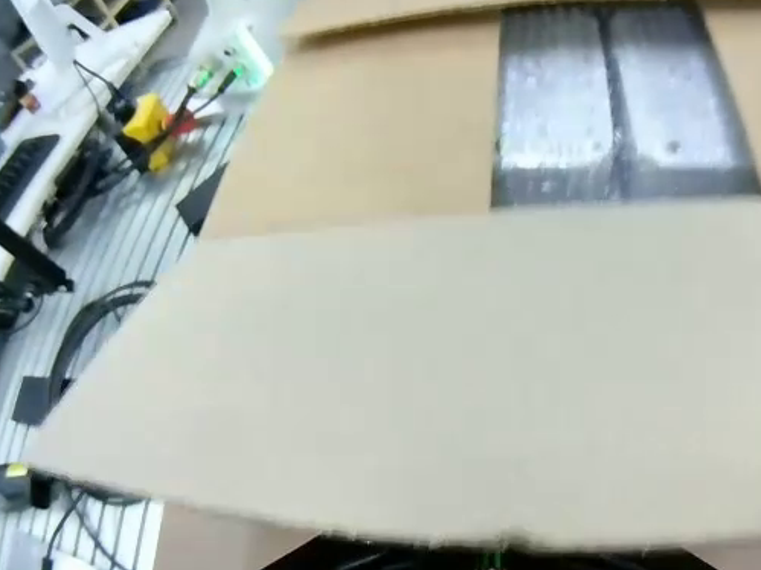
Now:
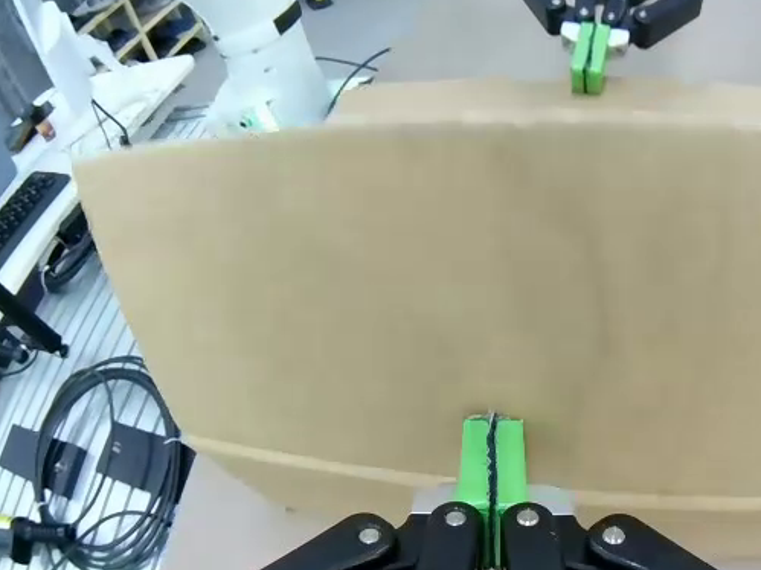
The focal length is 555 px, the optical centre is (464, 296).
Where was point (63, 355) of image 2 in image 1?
[71, 291]
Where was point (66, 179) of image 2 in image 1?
[56, 138]
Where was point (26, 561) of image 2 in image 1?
[46, 505]
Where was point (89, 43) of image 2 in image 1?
[66, 11]
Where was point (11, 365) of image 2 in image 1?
[18, 319]
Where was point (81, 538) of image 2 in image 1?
hidden
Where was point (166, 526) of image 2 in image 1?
hidden
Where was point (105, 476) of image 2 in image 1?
hidden
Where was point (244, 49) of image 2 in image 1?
out of view
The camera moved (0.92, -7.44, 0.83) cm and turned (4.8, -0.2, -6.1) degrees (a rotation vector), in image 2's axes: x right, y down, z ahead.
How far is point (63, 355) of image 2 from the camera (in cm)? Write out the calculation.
Match in image 1: (71, 291)
Lens distortion: too large to triangulate
Estimated depth ≈ 48.3 cm
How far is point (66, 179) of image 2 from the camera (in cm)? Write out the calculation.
Match in image 1: (56, 138)
Lens distortion: too large to triangulate
Estimated depth ≈ 70.1 cm
